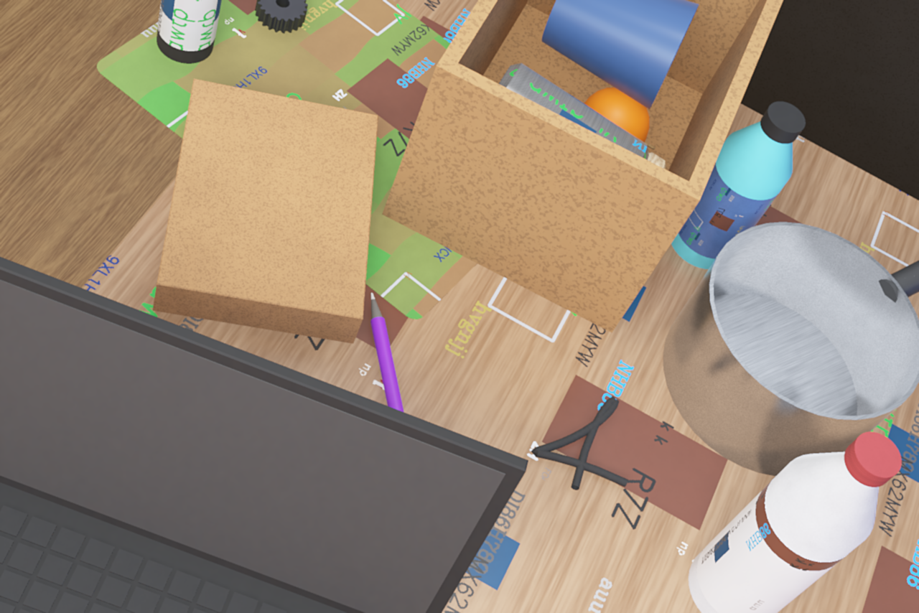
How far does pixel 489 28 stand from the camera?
1042 millimetres

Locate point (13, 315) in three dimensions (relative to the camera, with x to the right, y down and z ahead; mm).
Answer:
(-240, 5, 753)

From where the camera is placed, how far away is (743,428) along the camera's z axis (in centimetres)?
100.9

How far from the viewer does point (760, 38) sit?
41.43 inches

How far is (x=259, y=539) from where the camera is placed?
0.85 m

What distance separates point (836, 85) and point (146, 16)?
1290 mm

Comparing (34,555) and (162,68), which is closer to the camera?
(34,555)

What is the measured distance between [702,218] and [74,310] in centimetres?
54.2

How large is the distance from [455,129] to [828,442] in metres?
0.35

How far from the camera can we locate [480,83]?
0.95 metres

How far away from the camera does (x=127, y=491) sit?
846 millimetres

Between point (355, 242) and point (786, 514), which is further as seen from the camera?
point (355, 242)

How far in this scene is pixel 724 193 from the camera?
1.07 m

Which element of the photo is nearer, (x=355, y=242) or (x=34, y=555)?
(x=34, y=555)

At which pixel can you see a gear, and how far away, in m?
[281,14], 1.151 m

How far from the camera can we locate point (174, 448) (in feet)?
2.64

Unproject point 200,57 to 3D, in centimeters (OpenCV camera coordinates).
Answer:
(-20.6, -19.8, 111.5)

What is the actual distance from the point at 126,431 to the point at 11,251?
1347mm
